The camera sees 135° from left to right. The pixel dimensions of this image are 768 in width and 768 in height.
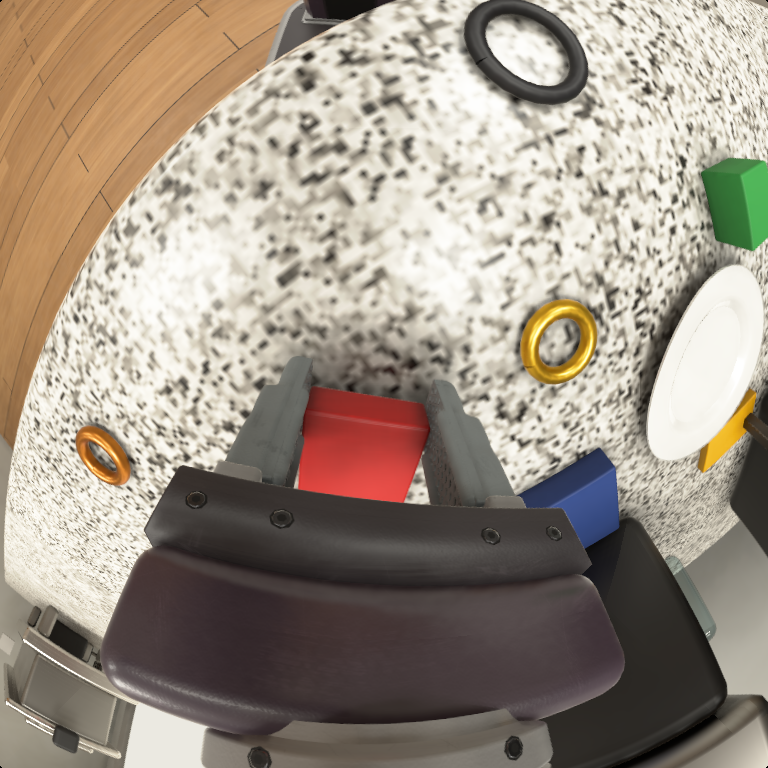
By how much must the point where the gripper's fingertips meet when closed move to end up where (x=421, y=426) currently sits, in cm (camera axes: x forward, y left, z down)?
(-1.5, -2.3, 1.3)

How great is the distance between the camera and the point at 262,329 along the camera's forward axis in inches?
5.83

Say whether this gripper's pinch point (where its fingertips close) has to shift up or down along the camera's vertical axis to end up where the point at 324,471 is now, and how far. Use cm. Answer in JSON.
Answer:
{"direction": "down", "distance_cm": 3.6}

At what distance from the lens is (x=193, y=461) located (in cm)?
18.7

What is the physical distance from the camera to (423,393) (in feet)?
0.554

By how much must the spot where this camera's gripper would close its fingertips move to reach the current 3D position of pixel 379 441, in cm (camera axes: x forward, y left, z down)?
(-1.4, -0.5, 2.0)

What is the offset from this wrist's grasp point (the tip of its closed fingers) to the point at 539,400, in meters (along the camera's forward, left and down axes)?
(0.021, -0.097, 0.005)

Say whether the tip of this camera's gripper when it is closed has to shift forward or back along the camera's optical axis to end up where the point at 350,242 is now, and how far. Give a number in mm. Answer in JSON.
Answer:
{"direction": "back", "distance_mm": 22}

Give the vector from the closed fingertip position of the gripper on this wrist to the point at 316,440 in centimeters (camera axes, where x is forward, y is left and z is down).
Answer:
(-1.5, 2.2, 2.0)

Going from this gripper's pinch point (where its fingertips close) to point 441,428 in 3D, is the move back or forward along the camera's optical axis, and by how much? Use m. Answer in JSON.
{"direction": "back", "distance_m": 0.035}

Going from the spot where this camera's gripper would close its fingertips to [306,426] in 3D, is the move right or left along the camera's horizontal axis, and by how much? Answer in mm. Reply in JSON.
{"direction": "left", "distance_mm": 25}

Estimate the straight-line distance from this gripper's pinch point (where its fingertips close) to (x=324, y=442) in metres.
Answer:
0.031

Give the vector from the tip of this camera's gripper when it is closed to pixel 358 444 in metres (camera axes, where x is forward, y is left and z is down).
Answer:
(-0.014, 0.004, 0.021)

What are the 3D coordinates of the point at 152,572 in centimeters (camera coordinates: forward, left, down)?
(3.7, 3.7, 3.1)

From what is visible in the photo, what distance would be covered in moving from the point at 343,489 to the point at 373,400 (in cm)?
4.7

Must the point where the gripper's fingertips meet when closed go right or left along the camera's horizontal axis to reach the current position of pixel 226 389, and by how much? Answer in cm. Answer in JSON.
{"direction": "left", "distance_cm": 7.8}

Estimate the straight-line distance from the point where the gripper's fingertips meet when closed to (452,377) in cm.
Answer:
4.5

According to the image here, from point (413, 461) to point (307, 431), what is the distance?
0.050 meters

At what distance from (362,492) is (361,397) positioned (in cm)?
4.8

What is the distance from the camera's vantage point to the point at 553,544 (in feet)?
0.201
